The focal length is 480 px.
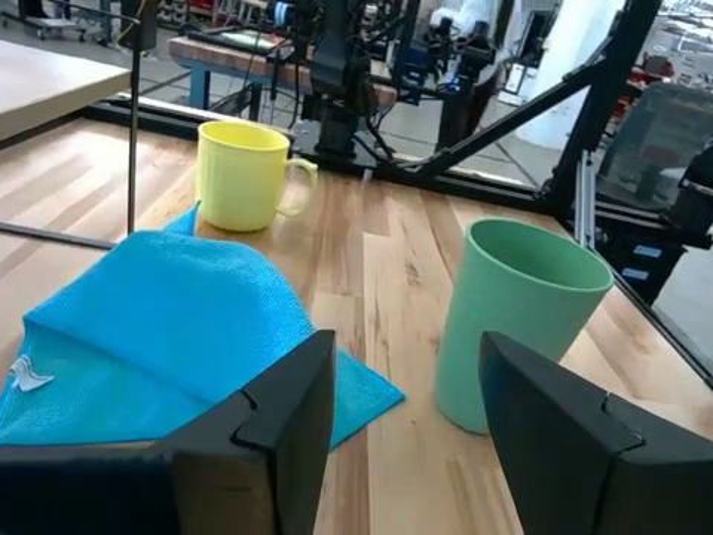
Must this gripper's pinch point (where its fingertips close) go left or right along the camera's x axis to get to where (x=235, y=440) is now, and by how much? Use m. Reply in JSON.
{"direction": "left", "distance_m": 0.029}

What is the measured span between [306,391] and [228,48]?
6.180ft

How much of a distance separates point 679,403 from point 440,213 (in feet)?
1.208

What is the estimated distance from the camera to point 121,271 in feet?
0.992

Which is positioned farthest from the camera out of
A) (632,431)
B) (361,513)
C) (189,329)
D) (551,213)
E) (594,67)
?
(551,213)

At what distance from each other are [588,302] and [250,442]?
0.741ft

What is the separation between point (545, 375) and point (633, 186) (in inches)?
121.06

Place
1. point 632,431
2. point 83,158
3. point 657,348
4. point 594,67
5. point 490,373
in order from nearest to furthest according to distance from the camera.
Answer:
point 632,431 → point 490,373 → point 657,348 → point 83,158 → point 594,67

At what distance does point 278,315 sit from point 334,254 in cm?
20.9

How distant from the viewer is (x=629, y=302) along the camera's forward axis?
54.2cm

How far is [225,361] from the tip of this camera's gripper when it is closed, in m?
0.197

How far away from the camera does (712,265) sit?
3.568m

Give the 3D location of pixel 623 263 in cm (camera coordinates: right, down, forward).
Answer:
(45.0, -0.6, 79.3)

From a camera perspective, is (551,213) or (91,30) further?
(91,30)

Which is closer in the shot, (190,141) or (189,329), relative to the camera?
(189,329)

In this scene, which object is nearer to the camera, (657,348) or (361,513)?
(361,513)

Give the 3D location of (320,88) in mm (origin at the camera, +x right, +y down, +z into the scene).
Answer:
(-52, -255, 689)

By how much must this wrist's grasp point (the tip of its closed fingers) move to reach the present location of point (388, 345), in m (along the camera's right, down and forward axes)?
(0.011, 0.041, 0.265)

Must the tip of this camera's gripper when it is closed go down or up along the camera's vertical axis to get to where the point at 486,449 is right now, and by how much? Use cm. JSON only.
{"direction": "down", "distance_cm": 9.4}

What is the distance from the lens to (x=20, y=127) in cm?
23.8

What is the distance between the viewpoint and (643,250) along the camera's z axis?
783 millimetres

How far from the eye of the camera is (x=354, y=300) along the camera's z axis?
1.385ft

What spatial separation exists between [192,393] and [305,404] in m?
0.227

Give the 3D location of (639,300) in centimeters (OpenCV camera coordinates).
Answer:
(33.0, 3.9, 54.7)

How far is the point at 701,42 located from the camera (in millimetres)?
3874

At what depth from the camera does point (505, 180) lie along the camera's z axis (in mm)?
807

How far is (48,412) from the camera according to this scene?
252 mm
